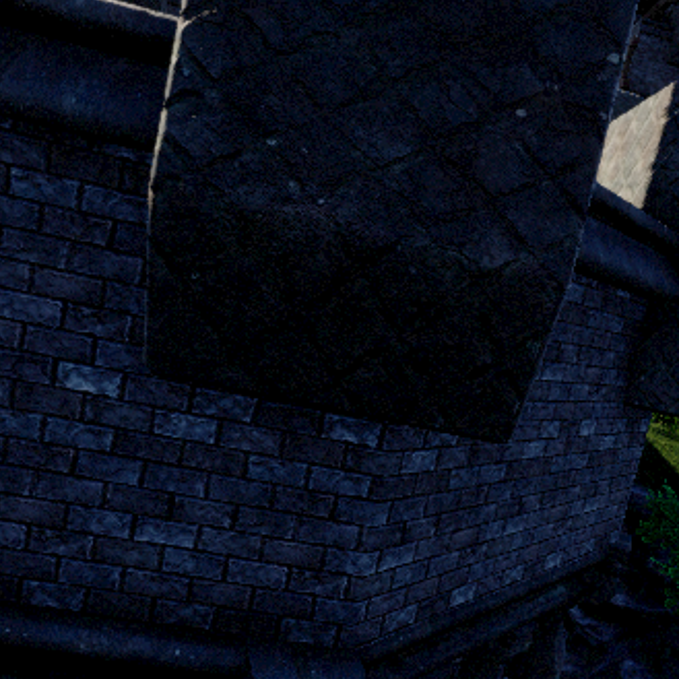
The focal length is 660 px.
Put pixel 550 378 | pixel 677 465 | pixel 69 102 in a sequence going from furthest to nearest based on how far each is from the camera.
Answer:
pixel 677 465, pixel 550 378, pixel 69 102

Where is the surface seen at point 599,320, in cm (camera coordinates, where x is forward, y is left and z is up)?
(402, -167, 12)

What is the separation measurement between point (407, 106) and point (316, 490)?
1674 millimetres

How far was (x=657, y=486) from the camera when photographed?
1187cm

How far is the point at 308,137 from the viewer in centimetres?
212

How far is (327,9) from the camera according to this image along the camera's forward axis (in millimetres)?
2086

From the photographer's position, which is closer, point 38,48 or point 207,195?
point 207,195

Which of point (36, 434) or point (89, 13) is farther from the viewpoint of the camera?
point (36, 434)

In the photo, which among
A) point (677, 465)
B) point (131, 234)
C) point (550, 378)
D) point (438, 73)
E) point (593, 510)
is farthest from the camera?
point (677, 465)

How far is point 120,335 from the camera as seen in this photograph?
293 centimetres

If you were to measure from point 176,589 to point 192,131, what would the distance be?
1972 mm

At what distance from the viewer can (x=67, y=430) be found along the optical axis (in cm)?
298

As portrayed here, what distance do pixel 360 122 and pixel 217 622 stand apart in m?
2.24

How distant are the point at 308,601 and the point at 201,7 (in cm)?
237

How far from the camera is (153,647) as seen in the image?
2.93 metres

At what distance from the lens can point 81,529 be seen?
302cm

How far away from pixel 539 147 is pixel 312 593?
2142mm

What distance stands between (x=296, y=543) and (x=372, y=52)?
6.67 feet

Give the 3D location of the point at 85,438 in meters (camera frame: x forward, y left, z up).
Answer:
(2.98, 1.04, -0.43)

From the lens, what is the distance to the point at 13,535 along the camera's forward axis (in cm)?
304

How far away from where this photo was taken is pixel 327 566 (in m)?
3.00

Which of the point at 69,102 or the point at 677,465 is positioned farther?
the point at 677,465

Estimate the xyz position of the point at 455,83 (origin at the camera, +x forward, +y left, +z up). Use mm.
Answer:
(2081, -374, 799)
